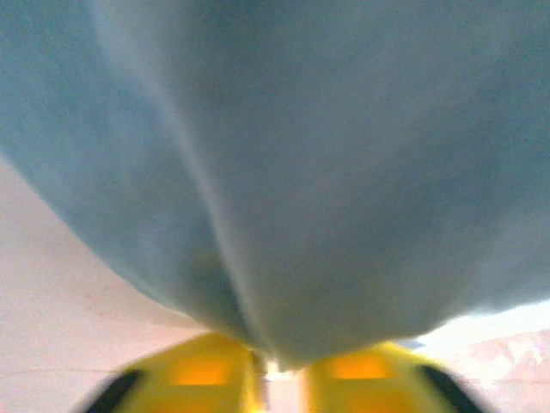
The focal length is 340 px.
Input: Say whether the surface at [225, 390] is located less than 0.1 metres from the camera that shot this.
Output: Yes.
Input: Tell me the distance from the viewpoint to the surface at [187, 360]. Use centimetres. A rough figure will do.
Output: 7
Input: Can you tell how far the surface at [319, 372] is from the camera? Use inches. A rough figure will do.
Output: 3
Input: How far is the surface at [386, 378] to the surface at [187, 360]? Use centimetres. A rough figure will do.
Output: 4
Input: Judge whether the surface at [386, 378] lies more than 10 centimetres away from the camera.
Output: No.
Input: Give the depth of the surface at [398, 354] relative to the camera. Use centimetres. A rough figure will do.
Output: 7
